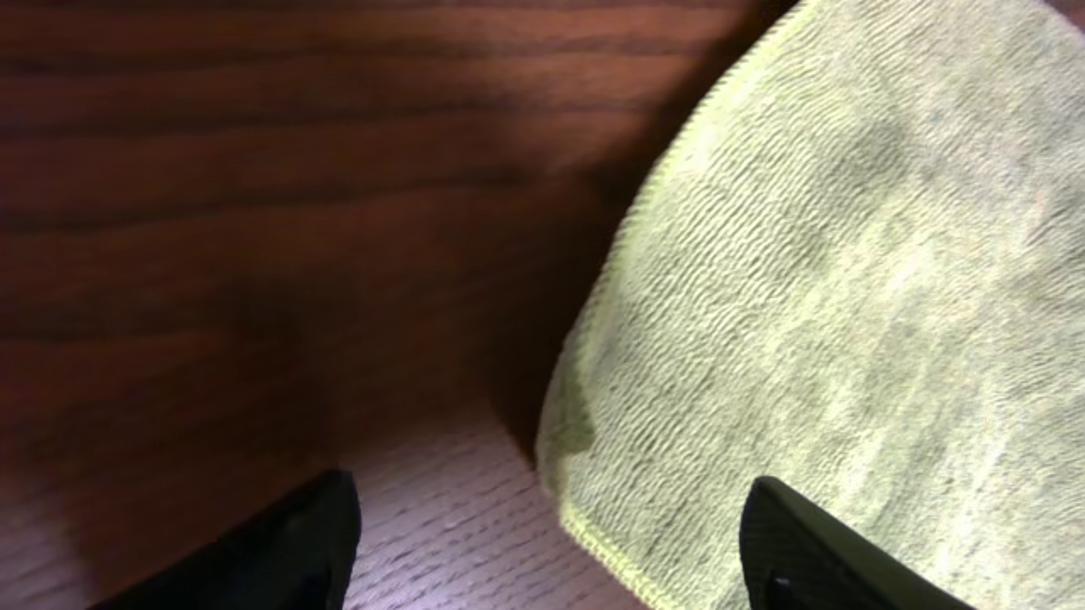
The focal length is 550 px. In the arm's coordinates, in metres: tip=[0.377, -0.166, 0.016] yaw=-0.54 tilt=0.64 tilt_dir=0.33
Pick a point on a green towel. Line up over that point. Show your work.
Green towel: pixel (826, 339)
Going straight down, the gripper lands at: (491, 465)
Error right in the picture ≈ 0.099 m
Error up in the picture ≈ 0.027 m
Picture right, in the arm's axes = (cos(yaw), sin(yaw)) = (cos(-0.54), sin(-0.54)) = (0.858, -0.514)
Picture up, in the arm's axes = (-sin(yaw), cos(yaw)) = (0.514, 0.858)
Move = error right · picture right + error up · picture up = 0.099 · (0.858, -0.514) + 0.027 · (0.514, 0.858) = (0.099, -0.028) m
Goal = tip + move = (0.377, -0.166) + (0.099, -0.028) = (0.476, -0.194) m
Distance to move = √(0.099² + (-0.028)²) = 0.103 m
Lined up to begin with (within 0.02 m)? 0.103 ≥ 0.02, so no
